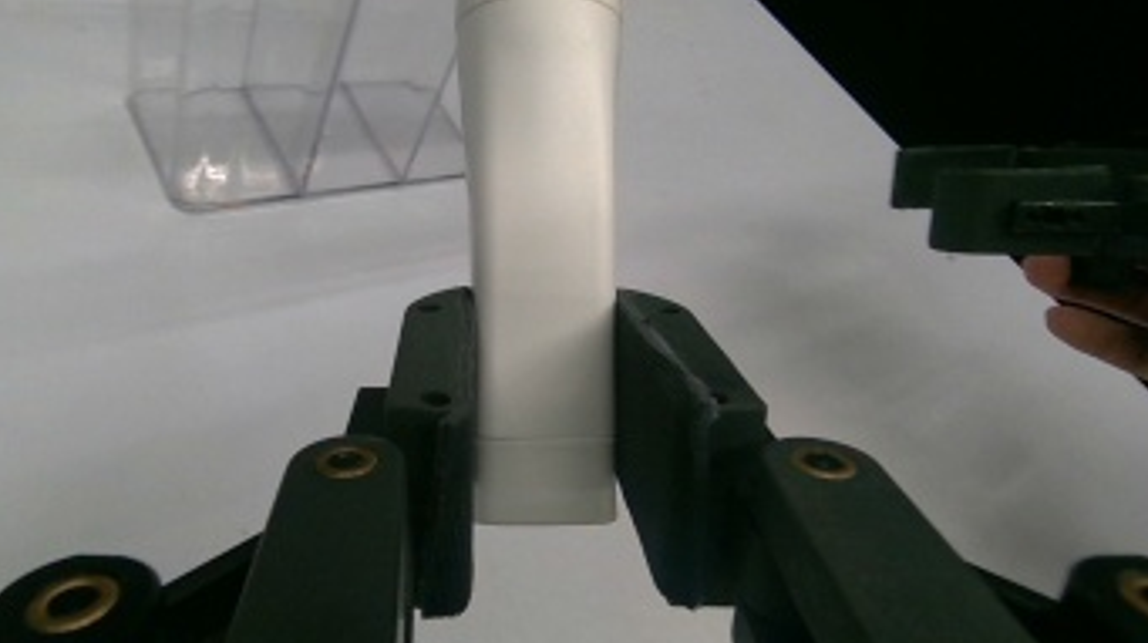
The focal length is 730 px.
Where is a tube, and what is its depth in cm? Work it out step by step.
Location: (543, 230)
Opposite edges: (473, 233), (614, 233)
Apparent size = 614 − 473 = 141 px
Actual size ≈ 2.0 cm
Depth = focal length × actual size / apparent size = 730 × 2.0 / 141 = 10.4 cm
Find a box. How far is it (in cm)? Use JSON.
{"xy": [284, 129], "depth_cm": 22.5}
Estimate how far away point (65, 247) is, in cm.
21.2
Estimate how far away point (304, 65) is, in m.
0.208
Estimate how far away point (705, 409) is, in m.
0.078
